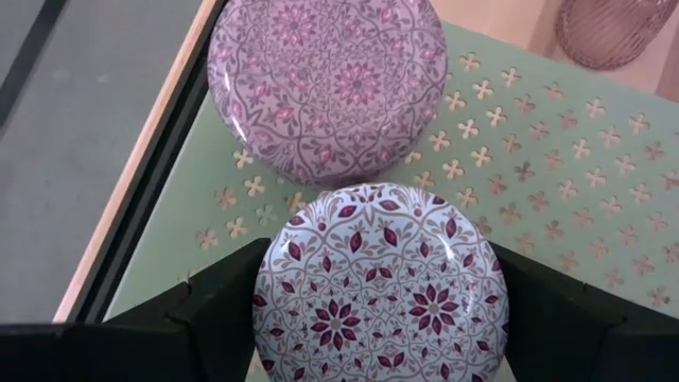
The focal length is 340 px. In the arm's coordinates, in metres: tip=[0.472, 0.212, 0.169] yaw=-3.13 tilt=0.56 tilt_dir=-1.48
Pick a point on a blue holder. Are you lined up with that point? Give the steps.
Blue holder: pixel (381, 281)
Going straight down, the gripper lands at: (374, 254)
Gap right in the picture ~ 0.001 m
Gap up in the picture ~ -0.007 m
Picture right, in the arm's axes = (cos(yaw), sin(yaw)) = (cos(-3.13), sin(-3.13)) = (-1.000, -0.012)
Picture up, in the arm's axes = (-sin(yaw), cos(yaw)) = (0.012, -1.000)
Move = gap right * picture right + gap up * picture up = 0.001 * (-1.000, -0.012) + (-0.007) * (0.012, -1.000) = (-0.001, 0.007) m
New position = tip + move = (0.472, 0.212) + (-0.001, 0.007) = (0.471, 0.219) m
Distance to move = sqrt((-0.001)**2 + 0.007**2) = 0.007 m
Lined up (within 0.02 m)? 0.007 < 0.02, so yes
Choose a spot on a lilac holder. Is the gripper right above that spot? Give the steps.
Lilac holder: pixel (328, 85)
Going straight down, the gripper lands at: (374, 254)
Gap right in the picture ~ -0.011 m
Gap up in the picture ~ 0.038 m
Picture right, in the arm's axes = (cos(yaw), sin(yaw)) = (cos(-3.13), sin(-3.13)) = (-1.000, -0.012)
Picture up, in the arm's axes = (-sin(yaw), cos(yaw)) = (0.012, -1.000)
Move = gap right * picture right + gap up * picture up = -0.011 * (-1.000, -0.012) + 0.038 * (0.012, -1.000) = (0.011, -0.038) m
New position = tip + move = (0.472, 0.212) + (0.011, -0.038) = (0.483, 0.174) m
Distance to move = sqrt(0.011**2 + (-0.038)**2) = 0.040 m
Lined up (within 0.02 m)? 0.040 >= 0.02, so no
